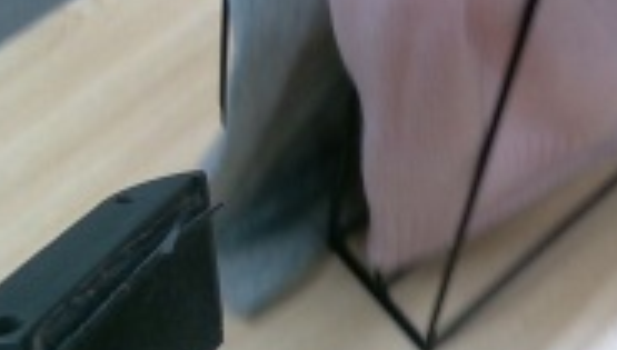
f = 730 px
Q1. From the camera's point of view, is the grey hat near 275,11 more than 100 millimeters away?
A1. Yes.

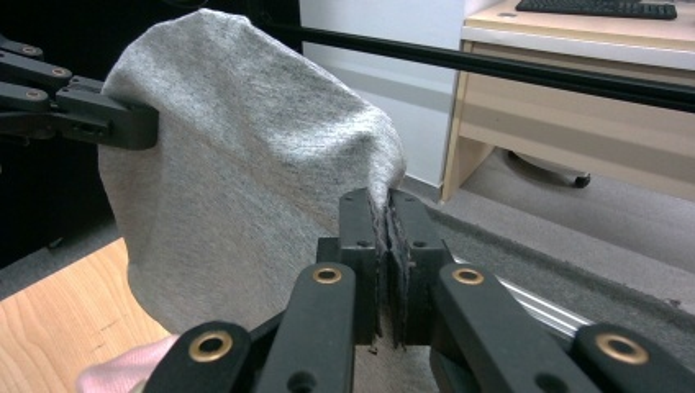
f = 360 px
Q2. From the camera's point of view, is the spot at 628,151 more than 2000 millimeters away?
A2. No.

